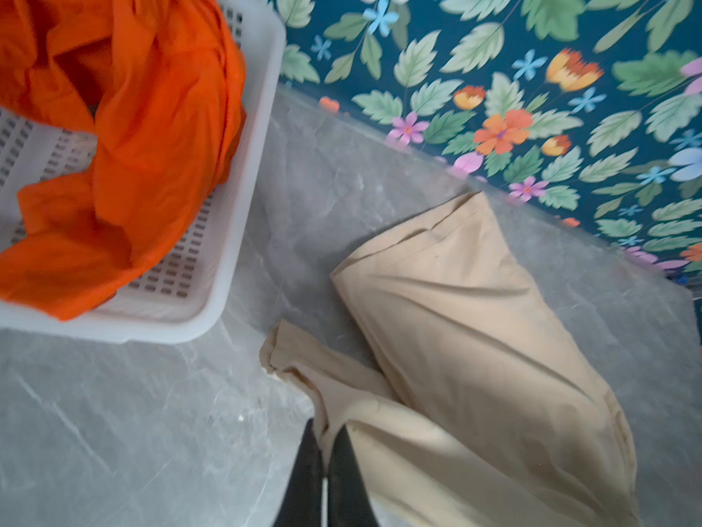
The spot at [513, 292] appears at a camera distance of 49 cm.
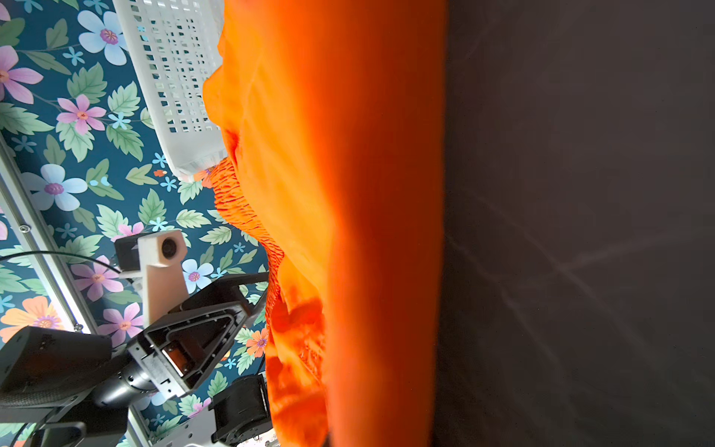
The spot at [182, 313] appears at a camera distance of 22 cm.
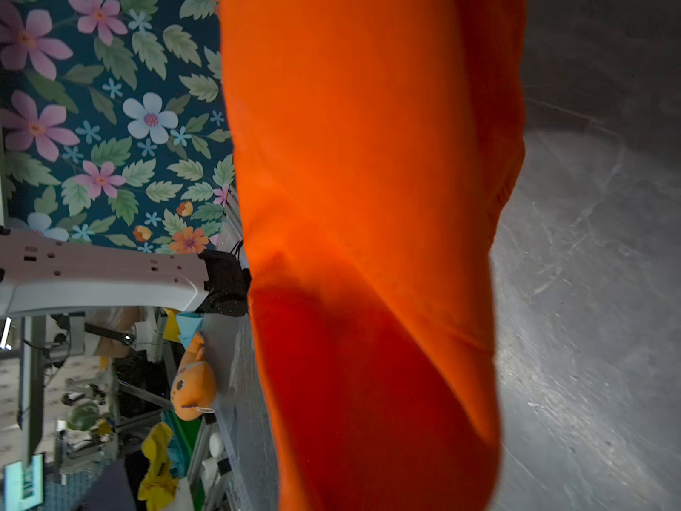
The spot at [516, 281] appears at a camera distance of 24 cm.
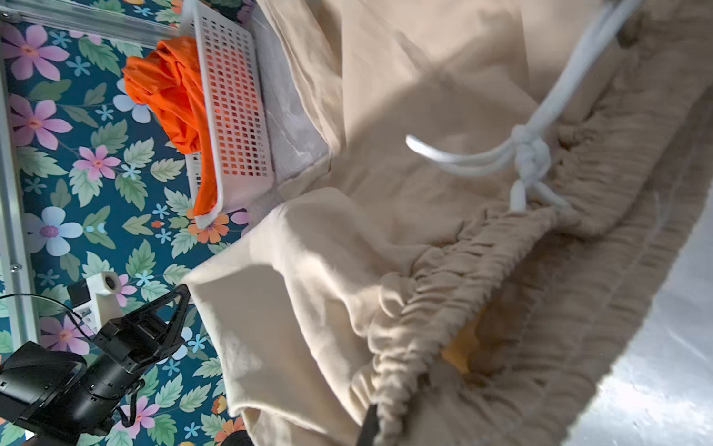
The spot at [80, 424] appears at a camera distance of 44 cm.
